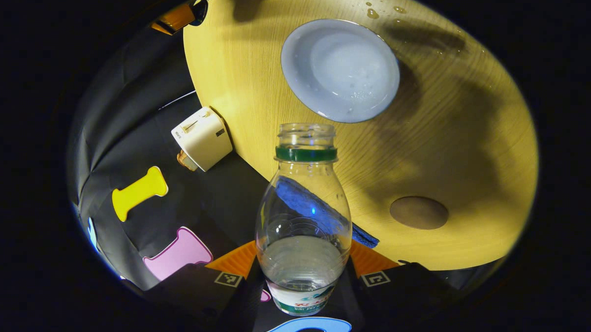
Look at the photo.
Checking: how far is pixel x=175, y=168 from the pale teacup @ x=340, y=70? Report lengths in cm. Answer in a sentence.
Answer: distance from pixel x=175, y=168 to the pale teacup @ x=340, y=70 is roughly 47.9 cm
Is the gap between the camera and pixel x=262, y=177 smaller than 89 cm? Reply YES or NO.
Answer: YES
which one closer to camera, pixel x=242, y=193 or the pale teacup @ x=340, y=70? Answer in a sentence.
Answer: Between pixel x=242, y=193 and the pale teacup @ x=340, y=70, the one closer to the camera is the pale teacup @ x=340, y=70.
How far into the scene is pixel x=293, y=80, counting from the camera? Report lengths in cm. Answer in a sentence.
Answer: The camera is separated from pixel x=293, y=80 by 10.1 cm.
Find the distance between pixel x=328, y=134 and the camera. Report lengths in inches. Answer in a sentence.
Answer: The distance between the lens and pixel x=328, y=134 is 3.0 in.
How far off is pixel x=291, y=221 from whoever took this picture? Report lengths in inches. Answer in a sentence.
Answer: Pixel x=291, y=221 lies at roughly 2.9 in from the camera.
